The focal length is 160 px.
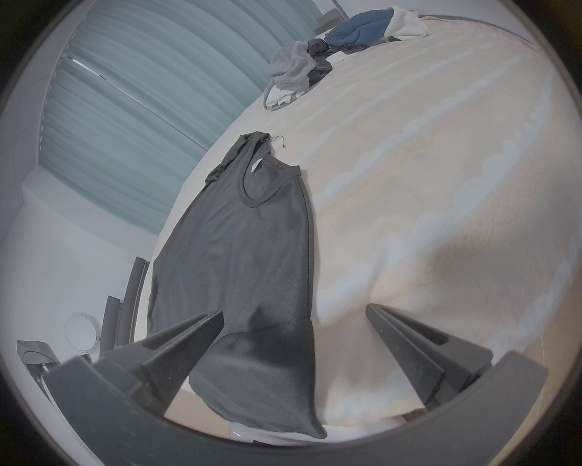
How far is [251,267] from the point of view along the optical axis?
5.57 inches

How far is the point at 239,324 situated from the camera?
0.386ft

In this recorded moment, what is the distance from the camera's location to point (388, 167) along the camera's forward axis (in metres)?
0.099

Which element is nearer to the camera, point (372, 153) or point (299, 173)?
point (372, 153)

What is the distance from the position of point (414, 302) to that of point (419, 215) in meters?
0.048

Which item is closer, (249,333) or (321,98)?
(249,333)

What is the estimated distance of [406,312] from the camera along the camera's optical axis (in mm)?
61

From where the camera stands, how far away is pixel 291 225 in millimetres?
132

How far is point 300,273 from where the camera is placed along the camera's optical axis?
0.105 m

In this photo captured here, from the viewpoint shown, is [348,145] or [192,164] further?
[192,164]

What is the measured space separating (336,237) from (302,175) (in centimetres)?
8.5

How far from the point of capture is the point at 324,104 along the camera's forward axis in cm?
20.4

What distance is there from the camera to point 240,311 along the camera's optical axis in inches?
4.86

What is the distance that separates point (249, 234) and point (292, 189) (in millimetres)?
65

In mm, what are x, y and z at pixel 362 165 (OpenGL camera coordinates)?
(59, 54, -115)

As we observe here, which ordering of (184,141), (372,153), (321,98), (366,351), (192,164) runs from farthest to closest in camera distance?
(192,164) → (184,141) → (321,98) → (372,153) → (366,351)

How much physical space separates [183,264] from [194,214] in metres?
0.152

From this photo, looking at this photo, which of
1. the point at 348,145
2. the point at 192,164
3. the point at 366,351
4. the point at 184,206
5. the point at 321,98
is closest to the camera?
the point at 366,351

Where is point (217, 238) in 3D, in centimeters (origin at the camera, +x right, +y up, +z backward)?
(-10.5, -0.7, -21.3)

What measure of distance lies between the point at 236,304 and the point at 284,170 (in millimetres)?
149

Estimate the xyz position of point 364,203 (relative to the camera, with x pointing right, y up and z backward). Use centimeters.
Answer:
(5.1, 2.0, -10.1)

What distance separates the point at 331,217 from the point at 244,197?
136 millimetres

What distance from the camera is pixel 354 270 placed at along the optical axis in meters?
0.088
